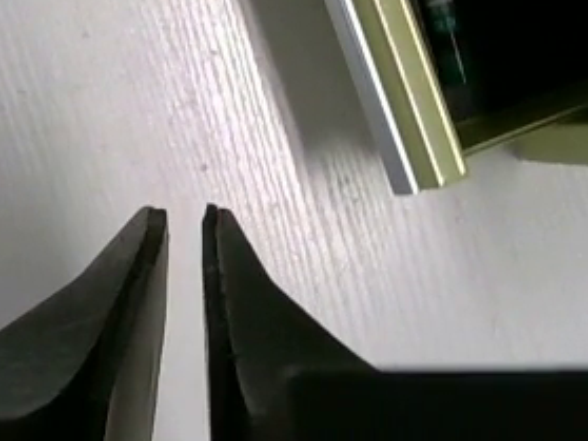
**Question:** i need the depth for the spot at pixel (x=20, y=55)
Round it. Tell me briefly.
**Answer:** The depth is 29 centimetres.

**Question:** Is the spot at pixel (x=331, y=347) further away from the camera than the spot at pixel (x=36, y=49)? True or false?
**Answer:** false

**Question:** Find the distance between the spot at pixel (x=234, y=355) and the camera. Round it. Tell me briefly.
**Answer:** About 9 centimetres from the camera.

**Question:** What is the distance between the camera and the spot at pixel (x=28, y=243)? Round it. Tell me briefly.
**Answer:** I'd estimate 29 centimetres.

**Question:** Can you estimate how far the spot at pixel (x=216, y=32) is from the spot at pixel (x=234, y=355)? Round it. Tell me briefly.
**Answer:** They're about 23 centimetres apart.

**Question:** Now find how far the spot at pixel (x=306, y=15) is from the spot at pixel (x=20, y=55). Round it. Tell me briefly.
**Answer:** About 11 centimetres apart.

